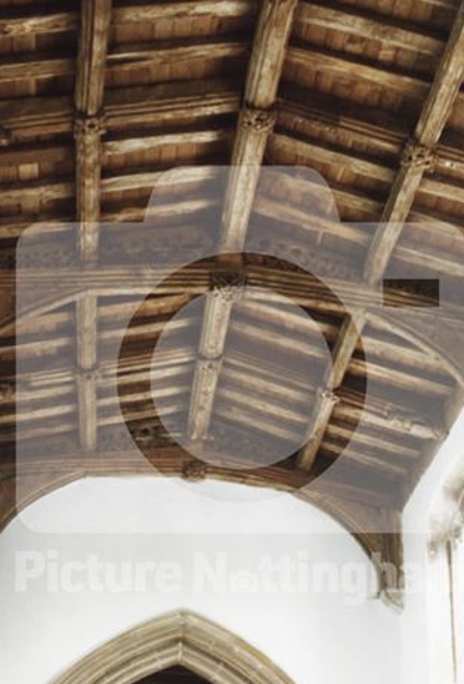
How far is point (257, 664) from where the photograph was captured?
1162 centimetres

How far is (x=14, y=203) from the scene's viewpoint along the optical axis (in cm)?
899

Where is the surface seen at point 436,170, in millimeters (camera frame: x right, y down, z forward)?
(1286, -1075, 8694)

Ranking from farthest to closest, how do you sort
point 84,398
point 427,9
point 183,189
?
point 84,398
point 183,189
point 427,9

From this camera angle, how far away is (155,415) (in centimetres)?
1219

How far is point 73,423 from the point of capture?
1183 cm

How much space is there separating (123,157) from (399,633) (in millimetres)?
5294

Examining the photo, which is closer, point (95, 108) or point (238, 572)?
point (95, 108)

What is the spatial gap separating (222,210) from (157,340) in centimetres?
186

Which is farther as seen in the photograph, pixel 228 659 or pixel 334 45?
pixel 228 659

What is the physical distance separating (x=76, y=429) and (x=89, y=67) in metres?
4.77

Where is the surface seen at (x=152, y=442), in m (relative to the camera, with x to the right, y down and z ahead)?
(-0.71, 0.91, 12.42)

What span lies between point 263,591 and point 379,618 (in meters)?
1.03

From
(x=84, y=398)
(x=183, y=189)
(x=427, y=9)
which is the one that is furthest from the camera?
(x=84, y=398)

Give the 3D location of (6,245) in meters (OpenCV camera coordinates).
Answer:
(-1.52, -0.64, 9.32)

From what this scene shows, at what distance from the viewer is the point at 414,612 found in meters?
11.5

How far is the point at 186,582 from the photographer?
39.2 feet

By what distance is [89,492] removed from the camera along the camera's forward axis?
12.3 m

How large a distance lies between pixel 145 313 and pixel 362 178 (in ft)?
7.54

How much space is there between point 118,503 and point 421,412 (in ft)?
9.65

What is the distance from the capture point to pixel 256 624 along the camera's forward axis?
11.8m

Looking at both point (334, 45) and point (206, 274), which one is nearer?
point (334, 45)

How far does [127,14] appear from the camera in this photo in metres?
7.55
